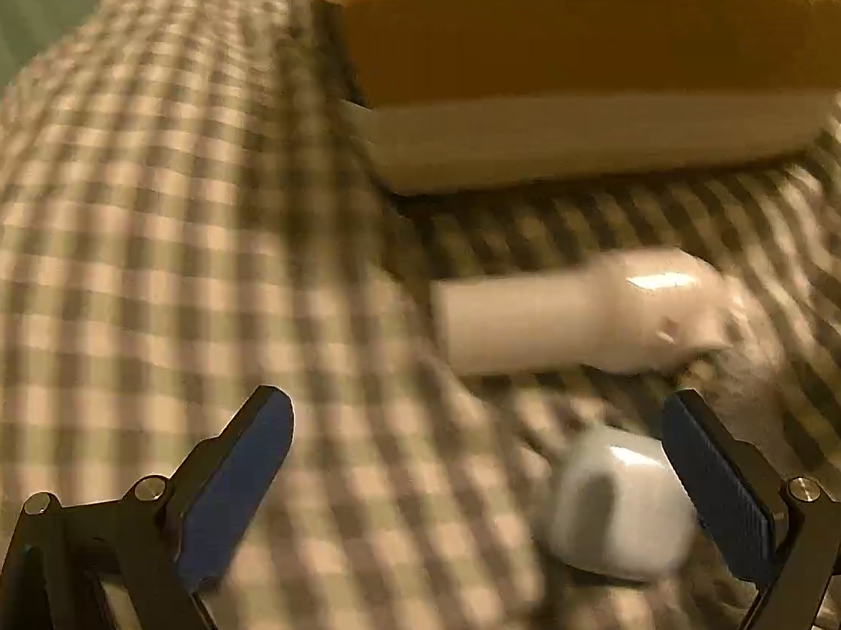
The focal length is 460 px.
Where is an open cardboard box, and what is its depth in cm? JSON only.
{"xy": [599, 51], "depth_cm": 12.1}
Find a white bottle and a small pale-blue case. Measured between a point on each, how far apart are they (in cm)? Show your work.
White bottle: pixel (569, 324), depth ≈ 14.1 cm
Small pale-blue case: pixel (618, 507), depth ≈ 11.7 cm
Gap in the image plane ≈ 5.4 cm
Depth gap = 14.1 - 11.7 = 2.4 cm
Total distance = sqrt(gap in the image plane^2 + depth gap^2) = sqrt(5.4^2 + 2.4^2) = 5.9 cm
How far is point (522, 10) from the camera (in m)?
0.109
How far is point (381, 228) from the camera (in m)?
0.165
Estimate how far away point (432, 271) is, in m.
0.180
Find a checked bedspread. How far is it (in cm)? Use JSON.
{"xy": [120, 238], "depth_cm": 10.9}
